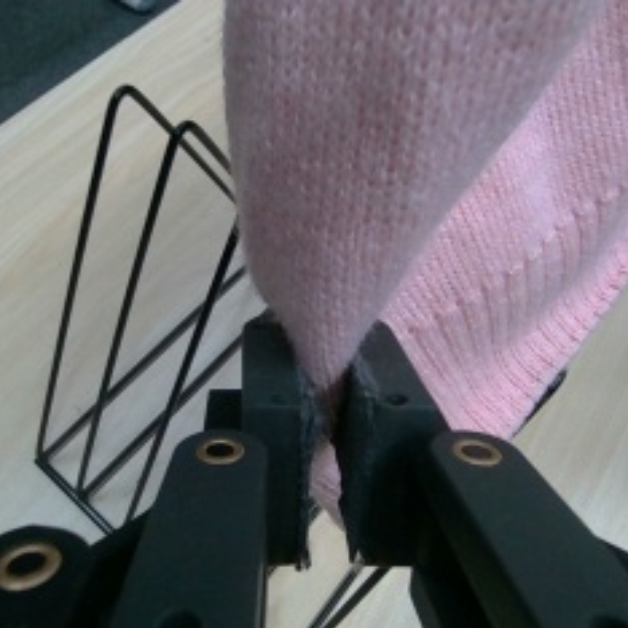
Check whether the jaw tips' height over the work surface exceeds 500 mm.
no
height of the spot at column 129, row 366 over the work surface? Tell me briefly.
Measured up from the work surface, the spot at column 129, row 366 is at 0 mm.
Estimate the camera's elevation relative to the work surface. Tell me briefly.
The lens's height over the work surface is 310 mm.
